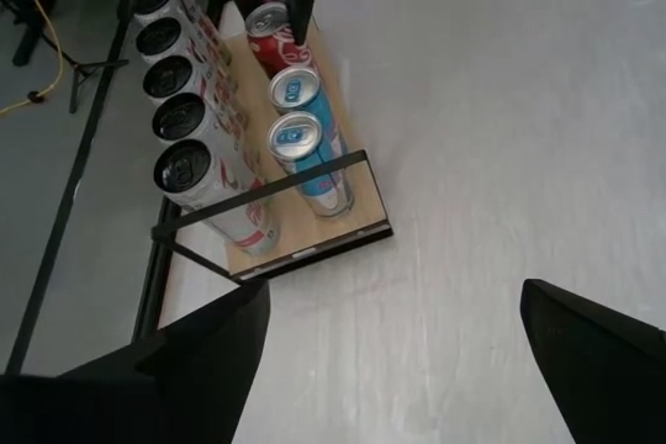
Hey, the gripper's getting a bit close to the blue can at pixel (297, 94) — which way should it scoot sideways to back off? right
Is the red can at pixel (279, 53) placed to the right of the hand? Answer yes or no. no
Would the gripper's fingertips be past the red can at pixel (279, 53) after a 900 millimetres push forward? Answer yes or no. yes
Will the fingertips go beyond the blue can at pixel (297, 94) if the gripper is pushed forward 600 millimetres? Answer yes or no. yes
